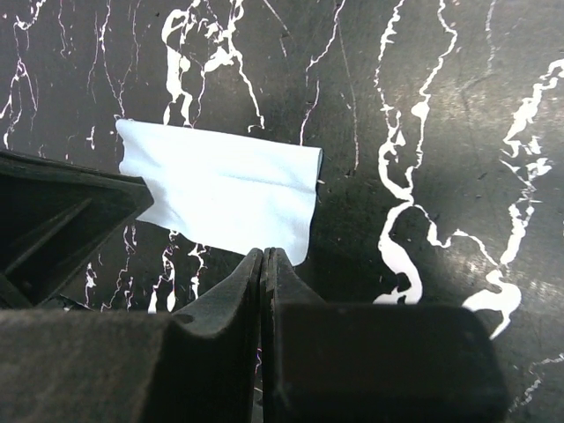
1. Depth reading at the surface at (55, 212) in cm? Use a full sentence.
The camera is separated from the surface at (55, 212) by 15.4 cm.
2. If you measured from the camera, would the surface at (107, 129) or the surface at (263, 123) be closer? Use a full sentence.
Between the surface at (107, 129) and the surface at (263, 123), the lens is nearest to the surface at (263, 123).
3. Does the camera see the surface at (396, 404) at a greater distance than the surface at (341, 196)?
Nope.
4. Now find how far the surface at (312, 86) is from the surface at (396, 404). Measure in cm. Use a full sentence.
The vector from the surface at (396, 404) to the surface at (312, 86) has a length of 16.6 cm.
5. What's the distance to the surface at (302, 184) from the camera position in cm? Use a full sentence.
Measured from the camera, the surface at (302, 184) is 18.2 cm away.
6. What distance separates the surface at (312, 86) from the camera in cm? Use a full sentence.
In camera coordinates, the surface at (312, 86) has a depth of 17.4 cm.
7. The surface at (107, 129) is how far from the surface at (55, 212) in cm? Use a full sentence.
The distance of the surface at (55, 212) from the surface at (107, 129) is about 10.1 cm.
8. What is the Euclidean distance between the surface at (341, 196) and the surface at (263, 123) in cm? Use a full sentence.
From the surface at (341, 196) to the surface at (263, 123) it is 5.8 cm.
